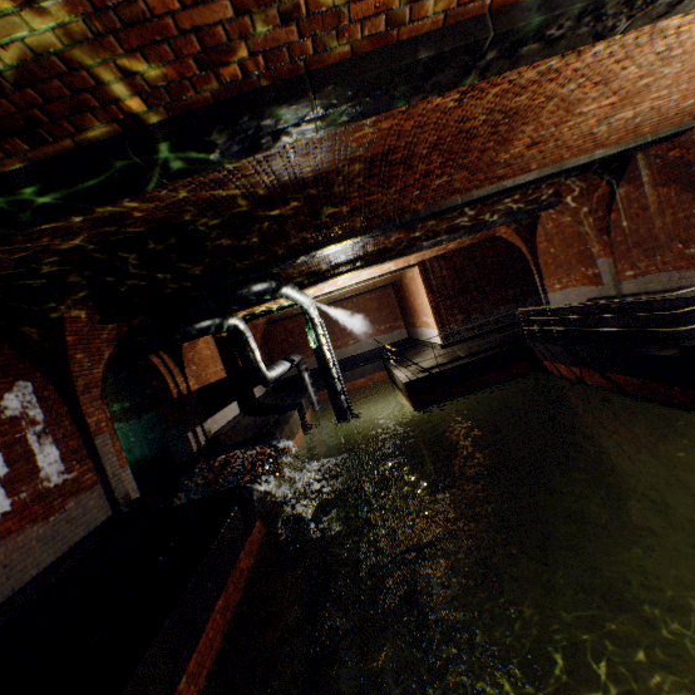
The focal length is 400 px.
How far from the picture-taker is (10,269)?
5165mm

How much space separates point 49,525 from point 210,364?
953 centimetres

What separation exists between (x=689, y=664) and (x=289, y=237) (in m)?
10.7

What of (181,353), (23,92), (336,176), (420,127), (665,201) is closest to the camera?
(23,92)

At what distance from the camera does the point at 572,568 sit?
10324 mm

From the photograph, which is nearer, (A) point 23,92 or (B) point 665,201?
(A) point 23,92

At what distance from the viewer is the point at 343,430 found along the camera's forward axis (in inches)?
697

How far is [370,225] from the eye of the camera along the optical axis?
25.1ft

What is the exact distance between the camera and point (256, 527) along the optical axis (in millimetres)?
8959

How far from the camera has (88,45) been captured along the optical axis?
215 centimetres

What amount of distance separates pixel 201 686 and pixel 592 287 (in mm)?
15309

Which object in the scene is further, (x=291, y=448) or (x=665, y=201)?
(x=291, y=448)

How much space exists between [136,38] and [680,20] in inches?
201

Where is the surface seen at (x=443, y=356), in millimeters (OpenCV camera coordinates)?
(4138, 420, 17033)

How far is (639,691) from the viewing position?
23.4 ft

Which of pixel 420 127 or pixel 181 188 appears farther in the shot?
pixel 420 127

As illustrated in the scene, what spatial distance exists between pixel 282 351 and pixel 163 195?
23706 mm

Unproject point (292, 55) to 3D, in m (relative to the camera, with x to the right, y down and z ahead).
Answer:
(-0.33, -1.80, 2.54)

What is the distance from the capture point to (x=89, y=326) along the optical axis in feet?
25.1

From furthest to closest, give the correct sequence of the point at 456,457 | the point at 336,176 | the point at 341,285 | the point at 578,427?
1. the point at 341,285
2. the point at 456,457
3. the point at 578,427
4. the point at 336,176

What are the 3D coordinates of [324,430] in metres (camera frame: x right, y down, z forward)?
(-1.25, 4.71, 22.49)

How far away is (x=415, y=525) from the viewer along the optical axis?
47.6 ft

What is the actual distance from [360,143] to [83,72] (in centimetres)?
309
